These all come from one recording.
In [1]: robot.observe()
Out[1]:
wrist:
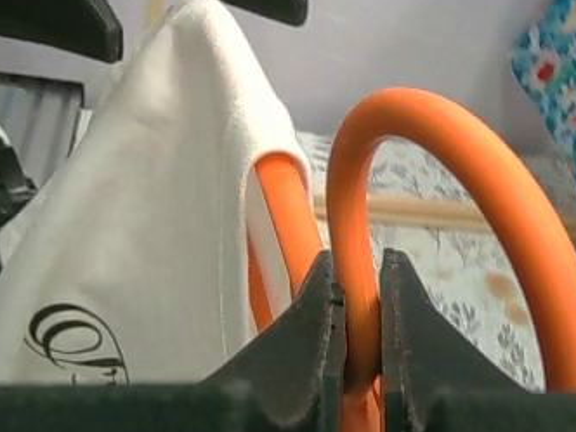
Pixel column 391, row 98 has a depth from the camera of 9.4 centimetres.
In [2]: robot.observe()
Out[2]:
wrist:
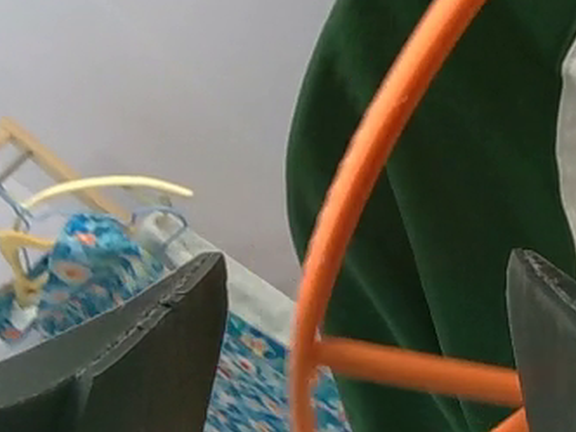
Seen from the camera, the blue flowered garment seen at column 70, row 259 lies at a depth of 66.8 centimetres.
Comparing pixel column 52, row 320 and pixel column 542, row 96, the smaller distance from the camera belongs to pixel column 542, row 96.
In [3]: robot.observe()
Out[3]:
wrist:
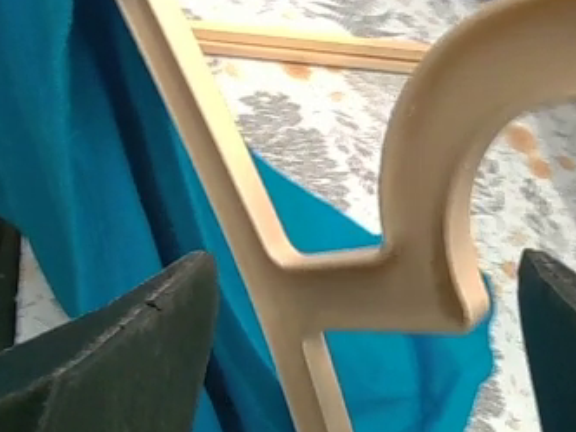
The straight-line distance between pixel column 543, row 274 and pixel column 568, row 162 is 61.3 centimetres.
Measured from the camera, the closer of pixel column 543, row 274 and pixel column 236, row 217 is pixel column 543, row 274.
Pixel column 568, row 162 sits 67.9 centimetres from the camera.
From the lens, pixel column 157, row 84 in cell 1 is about 23.5 centimetres away.
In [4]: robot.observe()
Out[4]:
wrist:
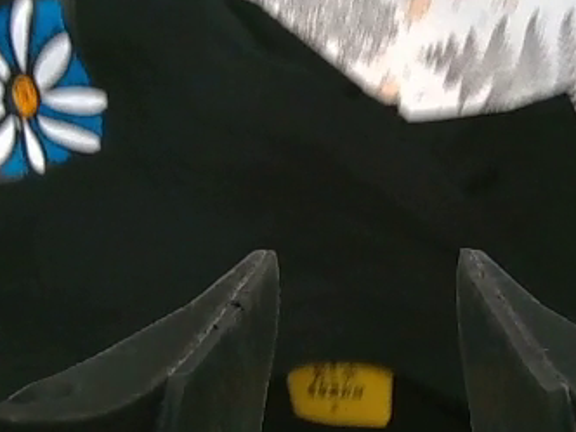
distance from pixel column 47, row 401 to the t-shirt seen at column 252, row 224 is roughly 19.4 centimetres
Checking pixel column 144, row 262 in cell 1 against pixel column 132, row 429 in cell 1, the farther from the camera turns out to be pixel column 144, row 262 in cell 1.
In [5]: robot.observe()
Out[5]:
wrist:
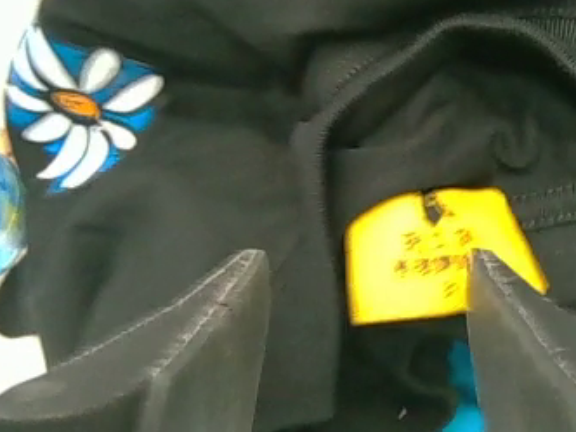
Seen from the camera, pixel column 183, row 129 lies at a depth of 23.3 centimetres.
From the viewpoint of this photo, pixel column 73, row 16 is 22.3 centimetres away.
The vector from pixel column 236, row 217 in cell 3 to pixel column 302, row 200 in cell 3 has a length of 35.2 centimetres.
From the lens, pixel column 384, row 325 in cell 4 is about 24.5 centimetres away.
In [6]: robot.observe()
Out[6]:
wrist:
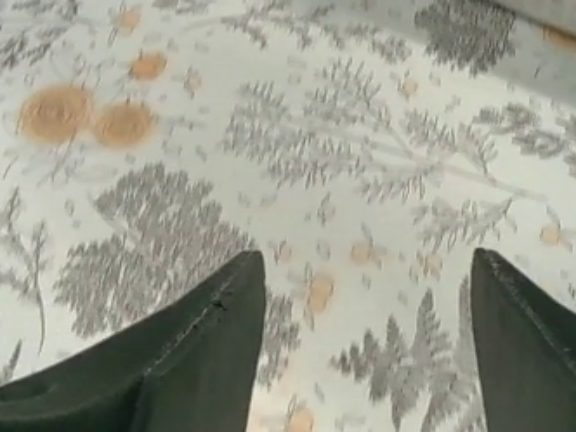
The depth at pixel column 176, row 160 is 35.6 centimetres.
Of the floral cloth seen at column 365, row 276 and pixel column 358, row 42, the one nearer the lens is the floral cloth seen at column 365, row 276.
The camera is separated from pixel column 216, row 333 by 10.5 centimetres.
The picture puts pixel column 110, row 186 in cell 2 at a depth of 77.4 centimetres.
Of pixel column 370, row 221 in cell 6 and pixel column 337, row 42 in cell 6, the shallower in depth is pixel column 370, row 221 in cell 6.
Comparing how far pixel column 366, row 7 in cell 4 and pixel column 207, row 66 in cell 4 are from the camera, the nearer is pixel column 207, row 66 in cell 4.
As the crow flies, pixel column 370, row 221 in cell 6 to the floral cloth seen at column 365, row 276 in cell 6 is 2.8 centimetres.
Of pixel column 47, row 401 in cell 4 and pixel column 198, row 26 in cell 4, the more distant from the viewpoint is pixel column 198, row 26 in cell 4.
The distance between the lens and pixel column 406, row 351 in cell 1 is 8.9 centimetres.
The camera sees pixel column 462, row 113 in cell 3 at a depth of 10.2 centimetres.
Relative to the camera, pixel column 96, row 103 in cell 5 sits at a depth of 24.7 centimetres.
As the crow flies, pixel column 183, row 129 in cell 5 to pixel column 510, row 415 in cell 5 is 16.0 centimetres.
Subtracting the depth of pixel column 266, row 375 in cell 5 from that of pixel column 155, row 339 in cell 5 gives -8.0 centimetres.
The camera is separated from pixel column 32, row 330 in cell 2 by 91.4 centimetres.
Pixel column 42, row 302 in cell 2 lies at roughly 72.7 centimetres from the camera.
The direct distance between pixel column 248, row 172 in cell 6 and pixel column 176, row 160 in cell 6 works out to 3.9 centimetres.
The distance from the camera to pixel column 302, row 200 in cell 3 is 49.9 centimetres.
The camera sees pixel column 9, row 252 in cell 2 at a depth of 81.5 centimetres.
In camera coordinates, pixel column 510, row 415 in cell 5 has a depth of 10.1 centimetres.
